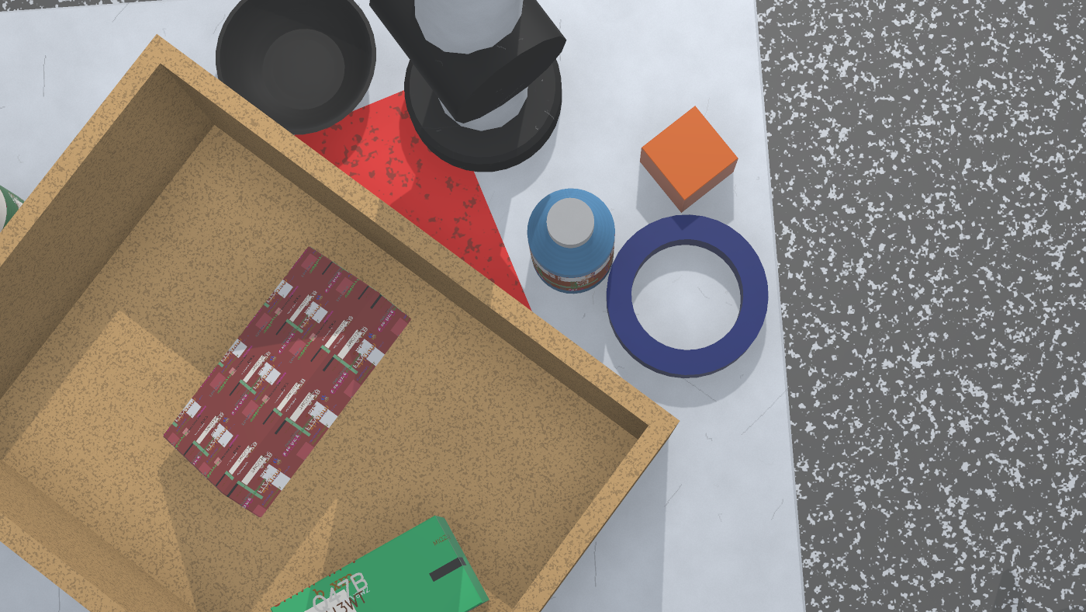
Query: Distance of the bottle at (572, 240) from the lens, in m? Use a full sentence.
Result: Seen from the camera, the bottle at (572, 240) lies at a depth of 1.18m.
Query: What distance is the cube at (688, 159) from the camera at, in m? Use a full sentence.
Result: From the viewpoint of this photo, the cube at (688, 159) is 1.27m away.
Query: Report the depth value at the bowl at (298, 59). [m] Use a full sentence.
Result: The distance between the camera and the bowl at (298, 59) comes out to 1.32m.
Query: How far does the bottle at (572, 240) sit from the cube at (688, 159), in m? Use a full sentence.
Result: The segment joining the cube at (688, 159) and the bottle at (572, 240) has a length of 0.13m.
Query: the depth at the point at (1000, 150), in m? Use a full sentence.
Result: Seen from the camera, the point at (1000, 150) lies at a depth of 1.94m.
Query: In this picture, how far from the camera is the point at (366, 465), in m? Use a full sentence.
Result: The camera is separated from the point at (366, 465) by 1.29m.
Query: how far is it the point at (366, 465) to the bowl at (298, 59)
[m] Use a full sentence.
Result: The distance separating the point at (366, 465) and the bowl at (298, 59) is roughly 0.29m.
